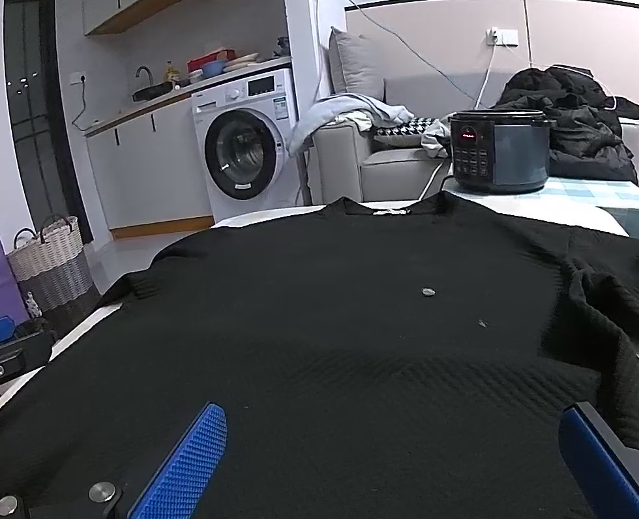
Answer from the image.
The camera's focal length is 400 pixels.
additional distance the spot at pixel <117, 203> beyond the spot at pixel <353, 96>	100 centimeters
viewer distance to the spot at pixel <346, 349>	29 centimeters
estimated depth of the spot at pixel <316, 139>	183 centimeters
farther item, the spot at pixel <384, 374> vs the spot at pixel <430, 70>	The spot at pixel <430, 70>
est. distance the spot at pixel <353, 96> to the spot at pixel <117, 203>	205 centimeters
depth to the spot at pixel <473, 130>	101 centimeters
